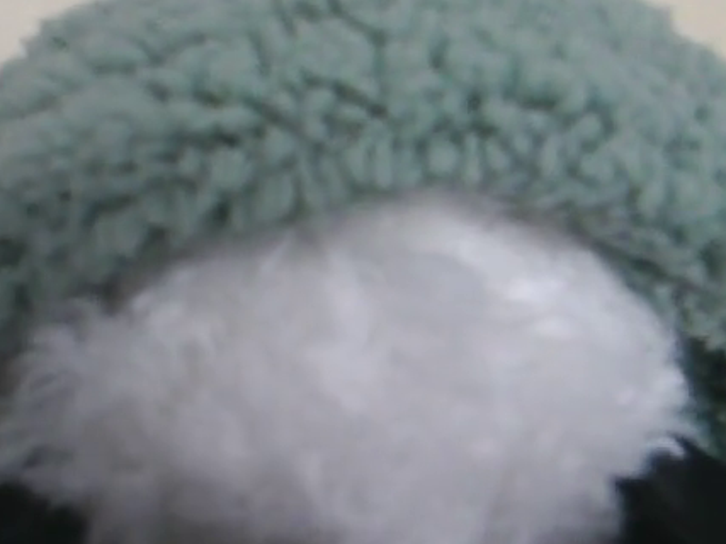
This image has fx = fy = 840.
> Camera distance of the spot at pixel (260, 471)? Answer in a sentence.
The spot at pixel (260, 471) is at a depth of 2.5 inches.
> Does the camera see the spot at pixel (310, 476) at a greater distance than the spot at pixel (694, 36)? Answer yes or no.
no
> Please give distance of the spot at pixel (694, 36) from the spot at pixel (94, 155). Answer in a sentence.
The spot at pixel (94, 155) lies at a distance from the spot at pixel (694, 36) of about 12.2 inches.
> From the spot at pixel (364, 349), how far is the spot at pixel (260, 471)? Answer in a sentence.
The straight-line distance between the spot at pixel (364, 349) and the spot at pixel (260, 471) is 0.5 inches.
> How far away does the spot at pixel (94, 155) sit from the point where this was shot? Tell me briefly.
The spot at pixel (94, 155) sits 2.4 inches from the camera.
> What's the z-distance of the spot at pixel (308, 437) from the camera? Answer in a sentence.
The distance between the lens and the spot at pixel (308, 437) is 2.5 inches.
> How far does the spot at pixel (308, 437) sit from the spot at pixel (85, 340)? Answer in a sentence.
The distance separating the spot at pixel (85, 340) and the spot at pixel (308, 437) is roughly 0.8 inches.
